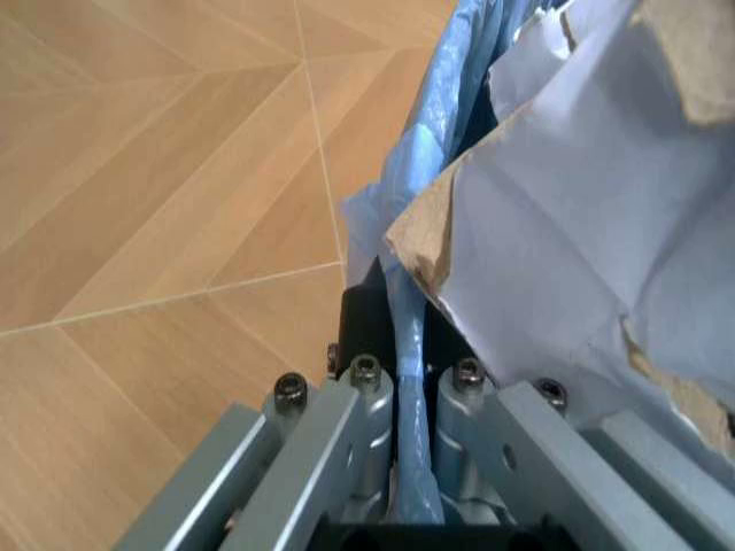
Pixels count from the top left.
(1) Report the depth value at the surface at 20,398. Answer in metres. No need to be exact. Digits only.
Solution: 0.48
(2) How far away from the viewer does the surface at 350,133 sit? Answer in metres. No need to be exact. Digits only.
Solution: 0.73
(3) depth from camera for the surface at 310,88
Answer in metres. No need to be exact. Digits only.
Solution: 0.77
(4) Work out how much farther the surface at 77,24 lies from the camera than the surface at 43,333 does. Answer in metres. No need to be exact. Digits only.
Solution: 0.30
(5) How far away does the surface at 109,172 sit from the point where this was shot? Answer in metres. No need to be exact. Digits only.
Solution: 0.65
(6) From the camera, how far is the surface at 246,88? Answer in metres. No need to be exact. Digits only.
Solution: 0.76
